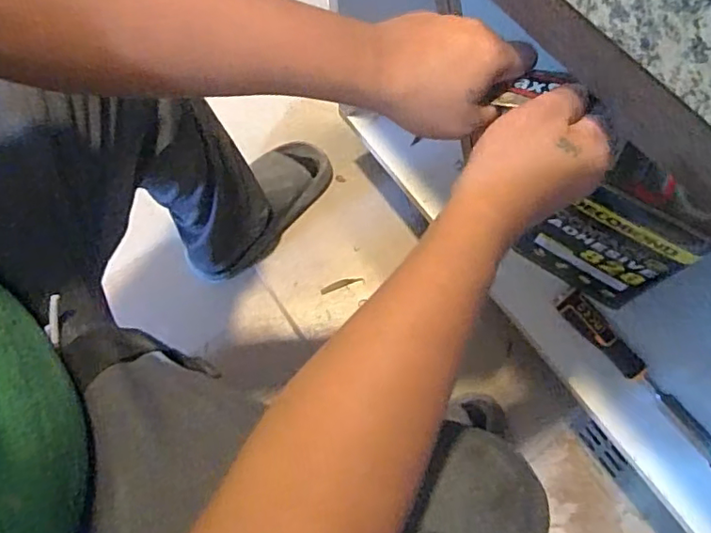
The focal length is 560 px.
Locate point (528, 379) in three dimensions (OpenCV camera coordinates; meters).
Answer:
(0.263, 0.166, 0.855)

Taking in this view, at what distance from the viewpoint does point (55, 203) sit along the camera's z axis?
47.4 cm

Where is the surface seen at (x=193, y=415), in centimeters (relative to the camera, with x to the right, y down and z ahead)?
(-10.3, 9.3, 38.0)

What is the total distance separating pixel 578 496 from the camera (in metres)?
0.823

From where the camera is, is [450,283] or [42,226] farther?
[42,226]

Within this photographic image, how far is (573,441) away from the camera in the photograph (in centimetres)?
83.9

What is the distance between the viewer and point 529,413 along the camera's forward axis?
850 millimetres

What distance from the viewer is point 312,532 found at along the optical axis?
0.869 feet

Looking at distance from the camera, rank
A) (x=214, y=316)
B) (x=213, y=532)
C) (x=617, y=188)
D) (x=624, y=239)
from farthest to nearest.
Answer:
(x=214, y=316) > (x=624, y=239) > (x=617, y=188) > (x=213, y=532)

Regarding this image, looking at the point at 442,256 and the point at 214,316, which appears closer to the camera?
the point at 442,256

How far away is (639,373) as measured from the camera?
685mm

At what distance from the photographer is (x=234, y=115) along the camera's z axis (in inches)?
38.79

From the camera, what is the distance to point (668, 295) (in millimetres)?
735

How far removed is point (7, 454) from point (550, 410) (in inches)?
28.75

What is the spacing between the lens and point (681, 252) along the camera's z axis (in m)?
0.536

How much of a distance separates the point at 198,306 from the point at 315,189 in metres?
0.268

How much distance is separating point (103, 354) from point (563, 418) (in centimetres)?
67.5

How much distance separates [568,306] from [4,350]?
1.973 feet

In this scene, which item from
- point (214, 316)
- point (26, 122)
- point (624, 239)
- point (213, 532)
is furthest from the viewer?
point (214, 316)

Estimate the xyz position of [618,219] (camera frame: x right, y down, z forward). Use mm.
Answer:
(269, -49, 551)

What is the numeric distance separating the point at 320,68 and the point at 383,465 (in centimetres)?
22.2

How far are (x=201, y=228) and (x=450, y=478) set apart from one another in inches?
21.74

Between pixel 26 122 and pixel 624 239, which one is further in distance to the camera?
pixel 624 239
